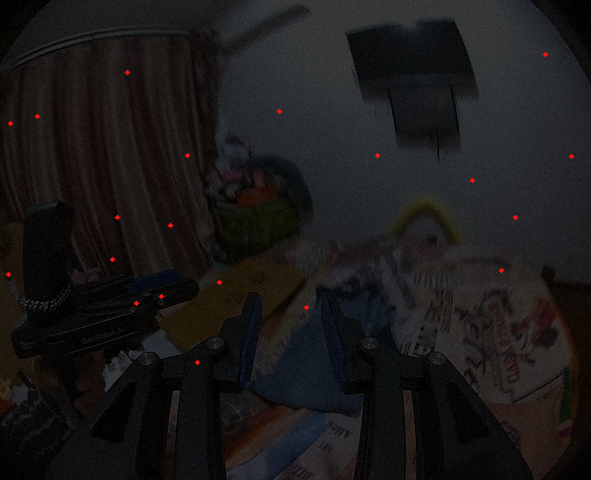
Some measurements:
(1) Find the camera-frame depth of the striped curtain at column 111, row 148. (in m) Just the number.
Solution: 1.12
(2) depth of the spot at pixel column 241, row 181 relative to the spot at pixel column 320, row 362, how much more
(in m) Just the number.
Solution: 1.19
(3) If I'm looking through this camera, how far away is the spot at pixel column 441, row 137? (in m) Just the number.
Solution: 1.03
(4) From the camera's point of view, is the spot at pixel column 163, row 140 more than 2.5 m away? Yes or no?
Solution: no
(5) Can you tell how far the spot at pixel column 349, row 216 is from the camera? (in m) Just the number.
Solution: 1.65
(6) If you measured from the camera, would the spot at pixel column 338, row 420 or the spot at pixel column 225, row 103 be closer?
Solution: spot at pixel column 338, row 420
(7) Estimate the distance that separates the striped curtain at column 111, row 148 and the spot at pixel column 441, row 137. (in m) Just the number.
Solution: 2.14
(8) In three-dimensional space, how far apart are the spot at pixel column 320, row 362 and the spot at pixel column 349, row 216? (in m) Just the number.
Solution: 1.37
